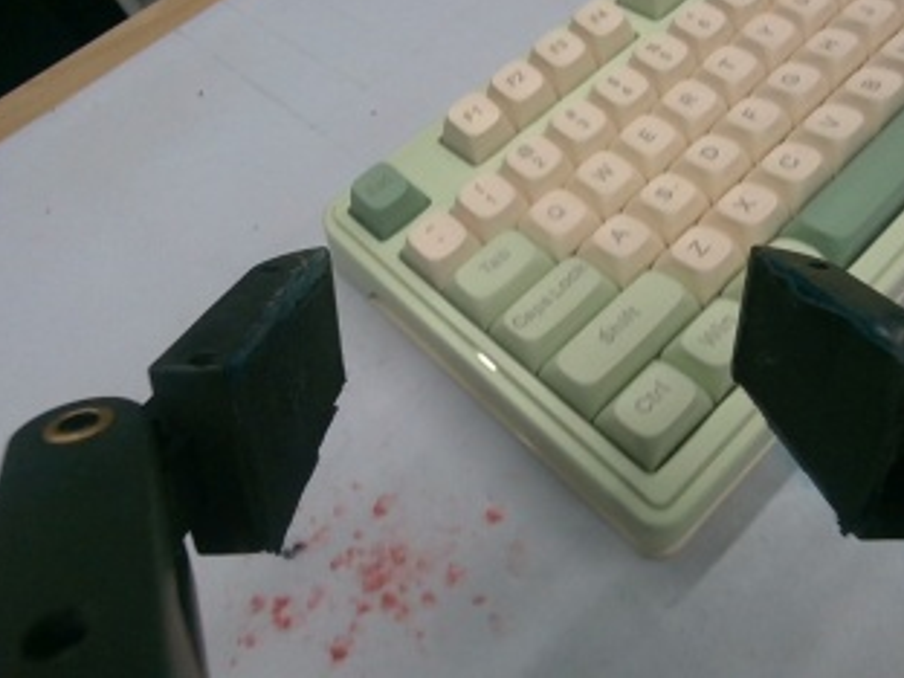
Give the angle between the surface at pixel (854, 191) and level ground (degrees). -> 2°
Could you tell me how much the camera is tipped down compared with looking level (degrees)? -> 54°
